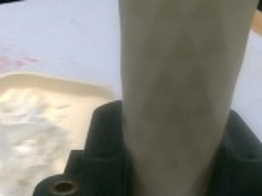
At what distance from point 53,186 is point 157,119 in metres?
0.025

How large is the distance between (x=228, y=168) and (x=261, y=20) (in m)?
0.500

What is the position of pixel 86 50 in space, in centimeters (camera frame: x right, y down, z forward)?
(-4.6, -4.9, 37.9)

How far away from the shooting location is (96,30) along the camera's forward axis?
41.3 centimetres

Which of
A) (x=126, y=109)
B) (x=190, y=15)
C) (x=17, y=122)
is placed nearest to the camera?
(x=190, y=15)

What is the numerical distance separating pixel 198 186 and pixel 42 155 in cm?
18.5

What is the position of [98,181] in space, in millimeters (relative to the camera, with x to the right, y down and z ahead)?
(-7, 18, 77)

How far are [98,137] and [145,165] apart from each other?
13 millimetres

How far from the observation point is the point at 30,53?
0.362 meters

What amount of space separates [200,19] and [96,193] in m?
0.043

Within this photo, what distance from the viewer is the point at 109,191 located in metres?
0.077

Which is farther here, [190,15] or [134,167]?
[134,167]

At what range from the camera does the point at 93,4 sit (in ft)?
1.520

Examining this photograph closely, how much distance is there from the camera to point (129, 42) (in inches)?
2.69

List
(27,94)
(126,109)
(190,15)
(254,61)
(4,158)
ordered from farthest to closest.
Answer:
(254,61)
(27,94)
(4,158)
(126,109)
(190,15)

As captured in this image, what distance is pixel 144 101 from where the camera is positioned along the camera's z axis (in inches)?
2.87

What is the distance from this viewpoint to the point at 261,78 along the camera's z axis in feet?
1.245

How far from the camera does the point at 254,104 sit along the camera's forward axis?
34.3 centimetres

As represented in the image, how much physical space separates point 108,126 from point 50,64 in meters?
0.273

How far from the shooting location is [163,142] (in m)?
0.077

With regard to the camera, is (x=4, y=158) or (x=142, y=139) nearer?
(x=142, y=139)

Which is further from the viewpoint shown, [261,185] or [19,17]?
[19,17]

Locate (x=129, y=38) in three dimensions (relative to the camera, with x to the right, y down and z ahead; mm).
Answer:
(0, -11, 68)
